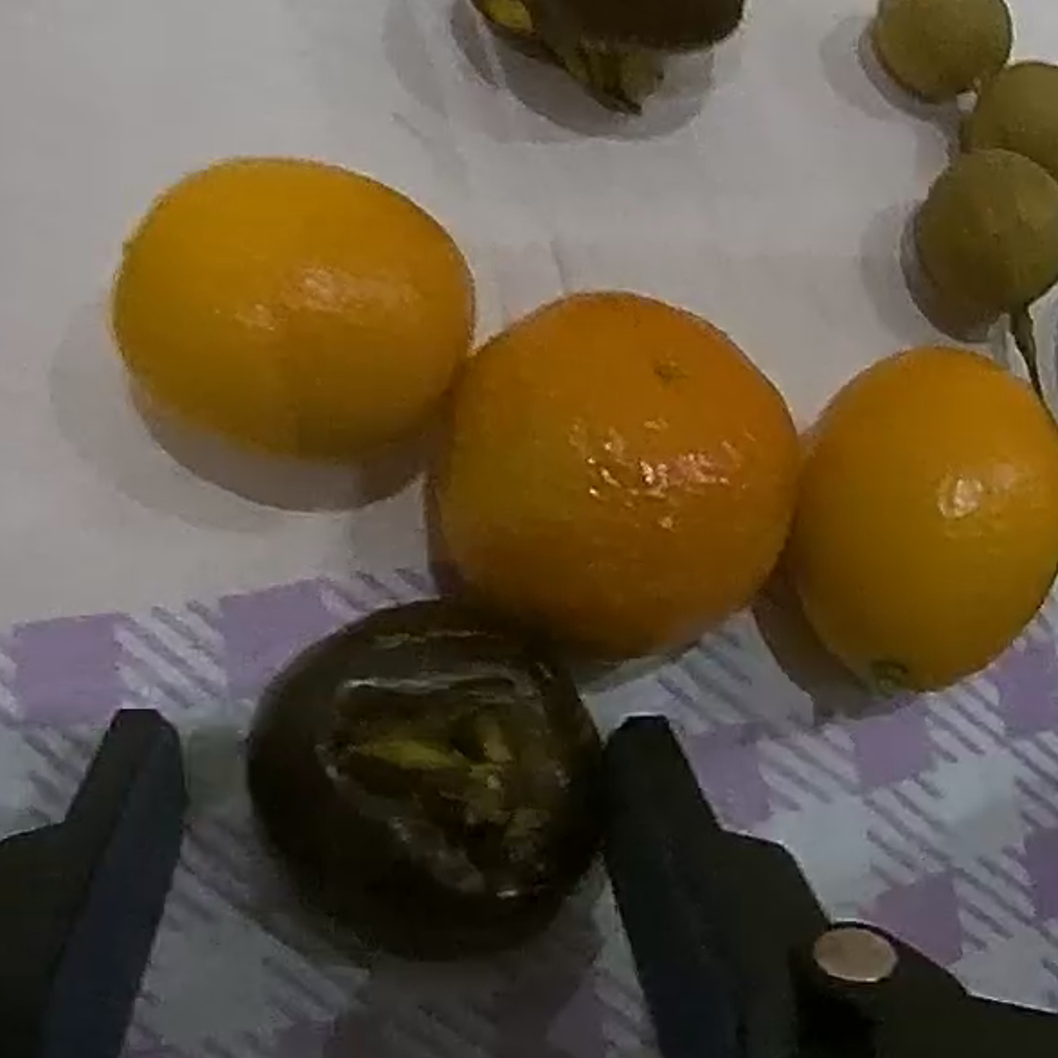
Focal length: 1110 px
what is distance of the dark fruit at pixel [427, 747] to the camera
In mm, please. Maybe 107 mm.
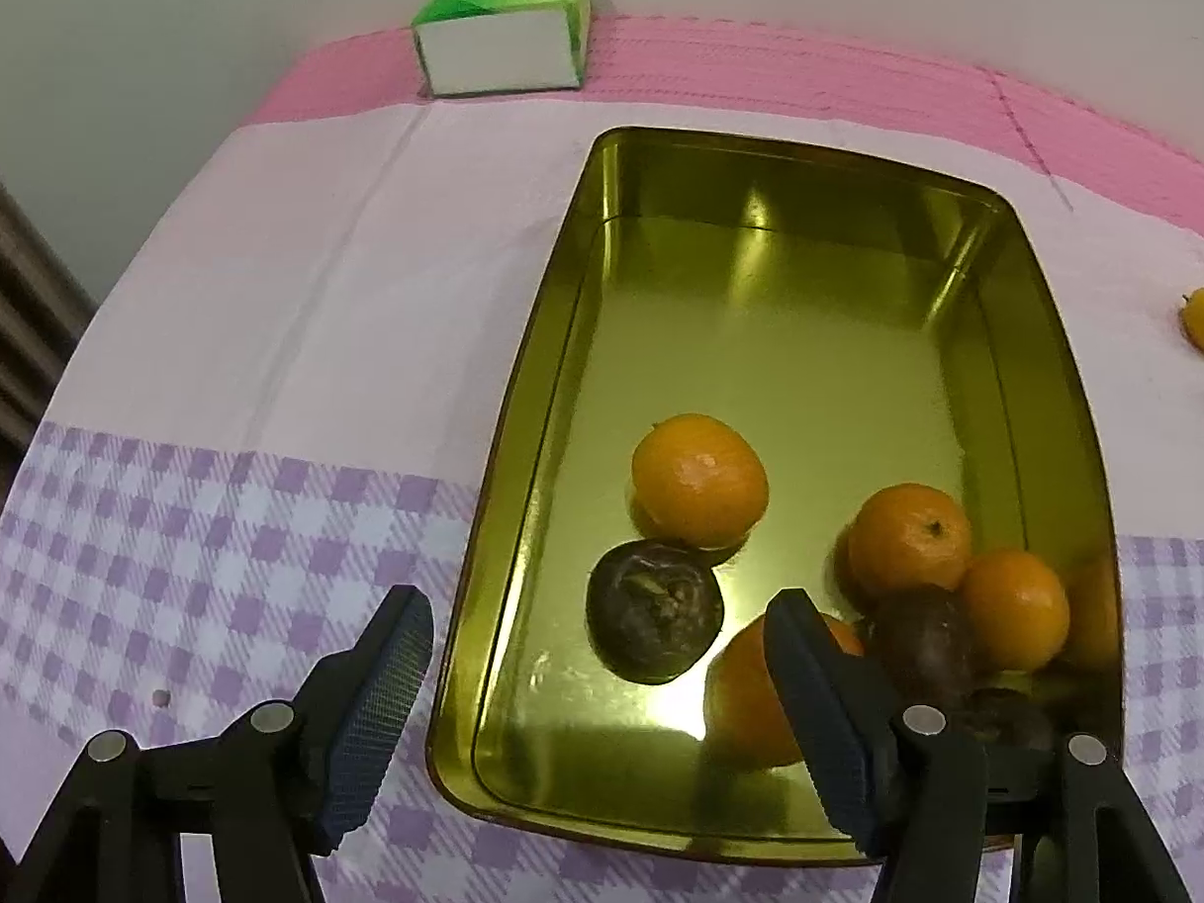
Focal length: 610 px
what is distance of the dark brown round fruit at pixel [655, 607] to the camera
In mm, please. Maybe 152 mm.
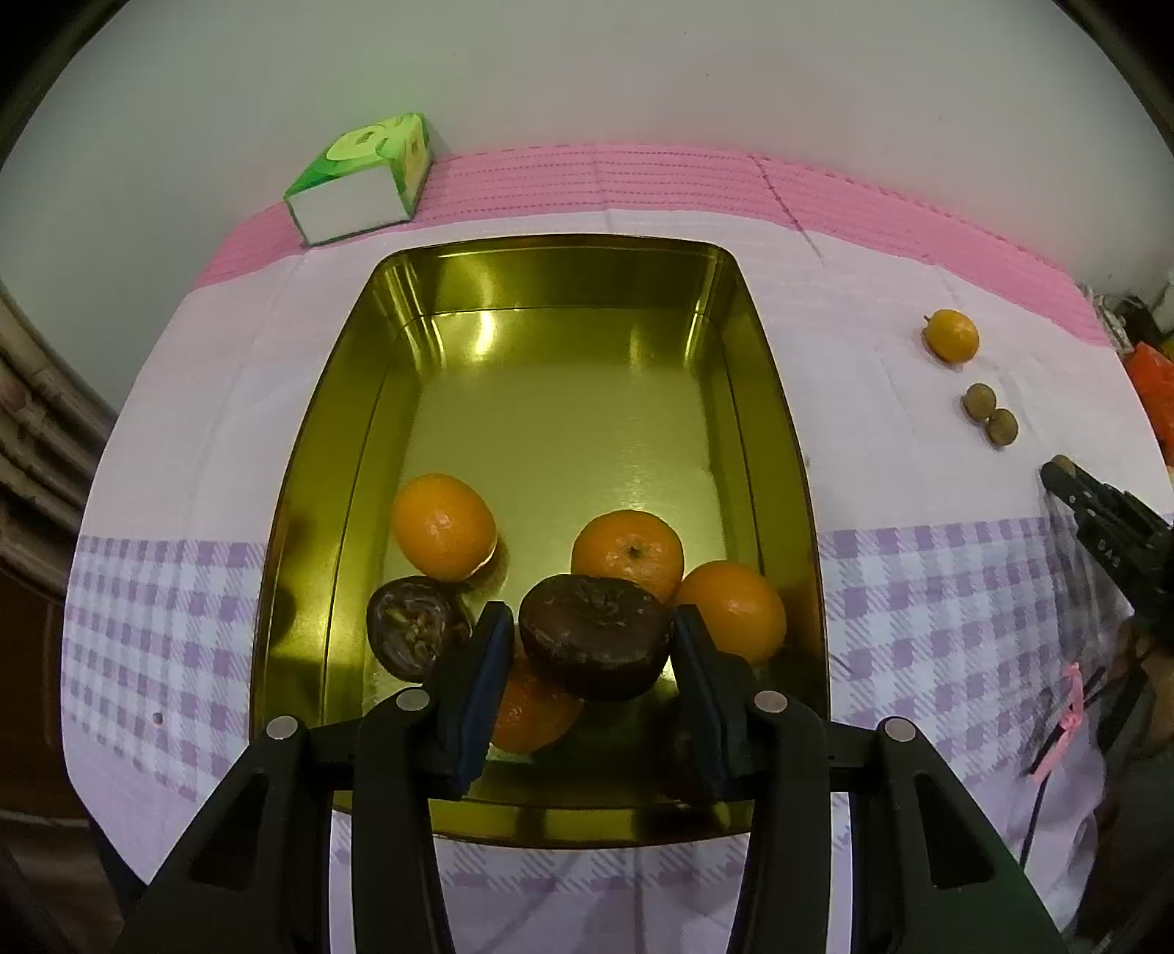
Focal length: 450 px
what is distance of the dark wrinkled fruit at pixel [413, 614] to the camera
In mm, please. Maybe 141 mm.
